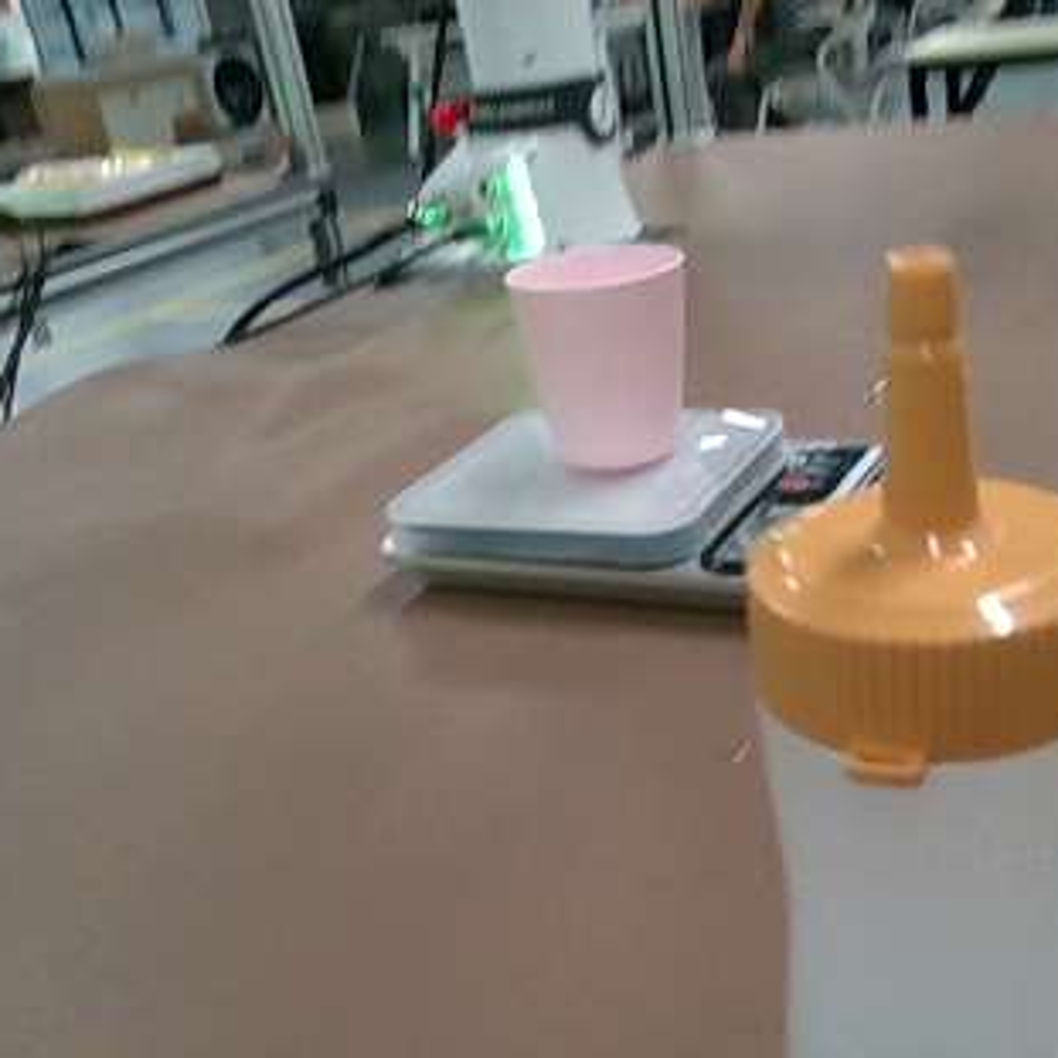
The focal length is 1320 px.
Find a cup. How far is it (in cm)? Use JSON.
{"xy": [600, 318], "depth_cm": 52.9}
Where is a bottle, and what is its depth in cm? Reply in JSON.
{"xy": [940, 610], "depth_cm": 16.4}
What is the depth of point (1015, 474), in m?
0.608
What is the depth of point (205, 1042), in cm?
34.4
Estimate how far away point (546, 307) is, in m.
0.530
